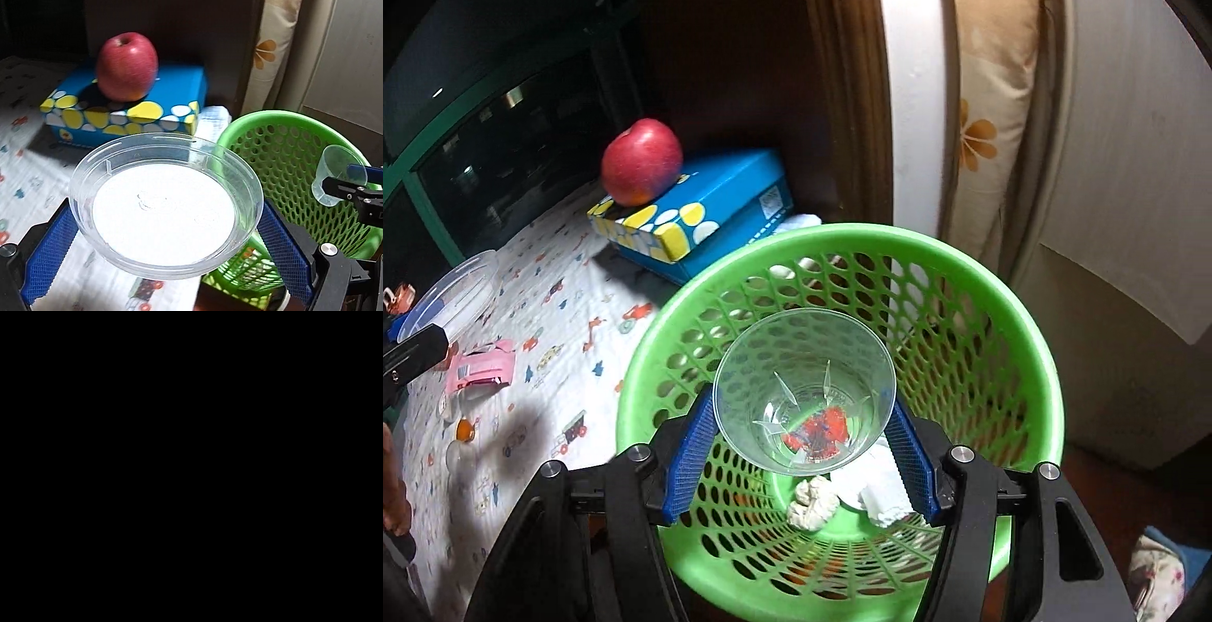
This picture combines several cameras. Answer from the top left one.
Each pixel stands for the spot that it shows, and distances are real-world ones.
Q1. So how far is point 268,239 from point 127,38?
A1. about 27.7 cm

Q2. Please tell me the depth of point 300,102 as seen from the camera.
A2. about 65.0 cm

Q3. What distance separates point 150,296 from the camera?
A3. about 22.2 cm

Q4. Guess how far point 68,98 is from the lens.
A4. about 30.9 cm

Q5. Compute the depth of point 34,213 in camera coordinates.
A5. about 27.1 cm

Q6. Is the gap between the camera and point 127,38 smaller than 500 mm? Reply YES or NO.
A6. YES

